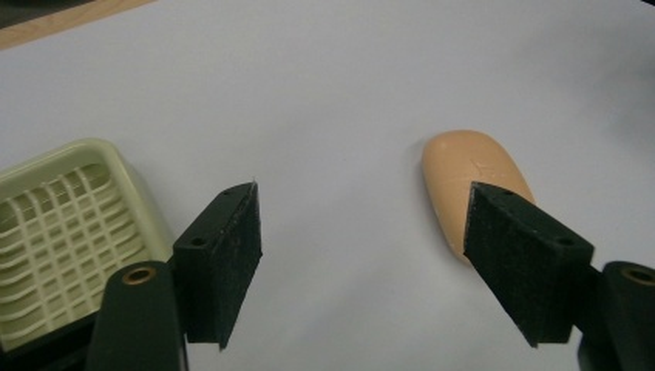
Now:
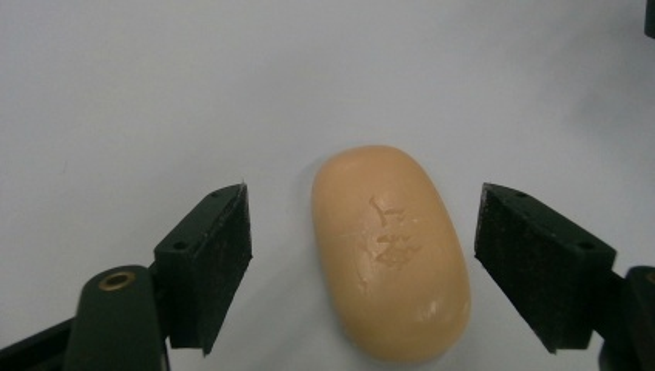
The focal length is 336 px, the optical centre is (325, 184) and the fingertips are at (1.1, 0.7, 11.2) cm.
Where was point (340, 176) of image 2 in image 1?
[443, 150]
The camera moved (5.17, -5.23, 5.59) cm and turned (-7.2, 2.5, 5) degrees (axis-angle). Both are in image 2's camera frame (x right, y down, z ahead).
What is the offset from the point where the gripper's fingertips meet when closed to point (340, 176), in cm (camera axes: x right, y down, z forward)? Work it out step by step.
Same point in image 1: (443, 150)
Lens distortion: small
With the camera's turn undone = (443, 150) rotated by (7.2, -2.5, -5) degrees = (424, 98)
Parallax in x = 424 − 340 = 84 px
Pixels from centre = 424 − 325 = 99 px
Depth = (focal length × move right − pixels from centre × move ahead) / parallax = (336 × 5.17 − 99 × 5.59) / 84 = (1737.12 − 553.41) / 84 = 1183.71 / 84 = 14.1 cm
Right of the camera = (x − centre x) × depth / focal length = (340 − 325) × 14.1 / 336 = 0.6 cm
Down from the camera = (y − centre y) × depth / focal length = (176 − 184) × 14.1 / 336 = -0.3 cm
From the fingertips = (right, down, depth) − fingertips = (0.6, -0.3, 14.1) − (1.1, 0.7, 11.2) = (-0.5, -1.0, 2.9) cm
Is that point where the fingertips would close? no
